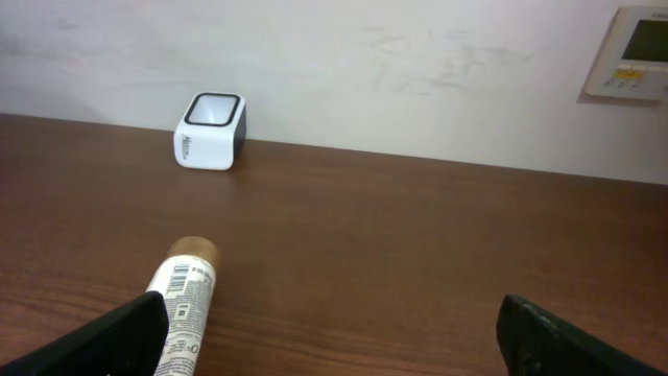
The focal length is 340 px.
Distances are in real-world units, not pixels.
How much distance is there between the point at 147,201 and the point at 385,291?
1.070 feet

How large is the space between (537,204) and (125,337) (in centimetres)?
56.6

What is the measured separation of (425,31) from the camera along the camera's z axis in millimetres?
528

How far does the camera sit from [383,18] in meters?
0.53

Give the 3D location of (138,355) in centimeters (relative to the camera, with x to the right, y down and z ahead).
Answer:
(-4.7, 4.1, 8.2)

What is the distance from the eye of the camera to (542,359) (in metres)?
0.08

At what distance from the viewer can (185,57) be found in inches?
23.28

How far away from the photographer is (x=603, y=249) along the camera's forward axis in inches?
16.68

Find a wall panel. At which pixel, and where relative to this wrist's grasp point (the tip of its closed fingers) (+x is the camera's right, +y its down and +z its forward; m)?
[631, 39], offset (0.442, -0.251, 0.399)

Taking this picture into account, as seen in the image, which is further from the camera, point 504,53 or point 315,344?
point 504,53

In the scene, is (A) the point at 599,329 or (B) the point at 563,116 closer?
(A) the point at 599,329

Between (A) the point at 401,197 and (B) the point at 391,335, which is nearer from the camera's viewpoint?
(B) the point at 391,335

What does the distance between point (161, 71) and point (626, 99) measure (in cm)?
79.0

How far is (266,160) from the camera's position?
57.4 cm

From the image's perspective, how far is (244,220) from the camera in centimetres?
42.0

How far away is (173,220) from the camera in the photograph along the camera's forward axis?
40.9cm

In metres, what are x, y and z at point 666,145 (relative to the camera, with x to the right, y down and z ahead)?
(0.569, -0.070, 0.570)

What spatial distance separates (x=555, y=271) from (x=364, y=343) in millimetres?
250
